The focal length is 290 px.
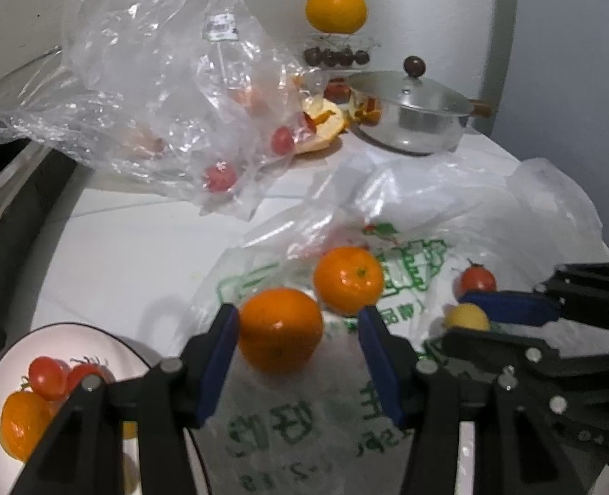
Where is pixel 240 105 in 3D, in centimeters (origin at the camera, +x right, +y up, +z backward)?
(-5.3, 12.0, -21.4)

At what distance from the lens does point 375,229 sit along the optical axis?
0.517 feet

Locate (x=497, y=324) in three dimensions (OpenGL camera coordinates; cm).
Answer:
(12.5, -5.0, -14.8)

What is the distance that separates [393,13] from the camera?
42.9 cm

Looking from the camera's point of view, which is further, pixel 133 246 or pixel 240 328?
pixel 133 246

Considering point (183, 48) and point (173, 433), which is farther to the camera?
point (183, 48)

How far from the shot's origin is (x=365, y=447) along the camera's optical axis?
0.114m

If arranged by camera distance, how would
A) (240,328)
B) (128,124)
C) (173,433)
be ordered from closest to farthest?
1. (173,433)
2. (240,328)
3. (128,124)

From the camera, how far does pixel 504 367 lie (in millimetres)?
94

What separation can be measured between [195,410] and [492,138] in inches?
26.88

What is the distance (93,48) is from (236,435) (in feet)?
0.877

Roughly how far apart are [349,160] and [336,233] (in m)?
0.040

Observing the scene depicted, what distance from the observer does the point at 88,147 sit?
0.210 m

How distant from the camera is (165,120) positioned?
19.9 centimetres

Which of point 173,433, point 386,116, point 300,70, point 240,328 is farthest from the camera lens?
point 300,70

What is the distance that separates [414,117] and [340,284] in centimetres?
22.6

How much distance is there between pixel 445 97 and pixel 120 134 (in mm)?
370

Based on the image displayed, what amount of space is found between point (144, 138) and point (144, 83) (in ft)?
0.186

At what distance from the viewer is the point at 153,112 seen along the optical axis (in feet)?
0.634

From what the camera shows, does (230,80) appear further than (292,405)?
Yes

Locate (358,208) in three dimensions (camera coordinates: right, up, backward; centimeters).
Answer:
(2.8, 2.0, -14.4)

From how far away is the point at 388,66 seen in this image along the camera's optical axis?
1.710ft

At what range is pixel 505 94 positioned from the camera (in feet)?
1.349
